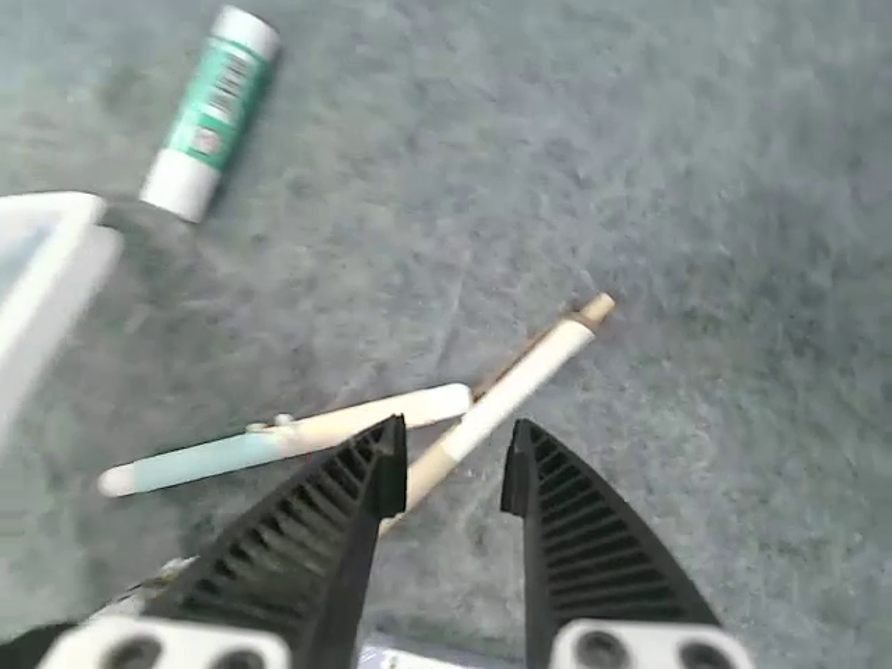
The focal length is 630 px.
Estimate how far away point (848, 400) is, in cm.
20.8
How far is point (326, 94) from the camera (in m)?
0.250
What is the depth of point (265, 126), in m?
0.251
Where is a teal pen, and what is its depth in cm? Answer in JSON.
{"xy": [261, 445], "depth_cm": 23.0}
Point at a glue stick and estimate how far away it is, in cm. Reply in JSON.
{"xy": [240, 52], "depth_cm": 25.2}
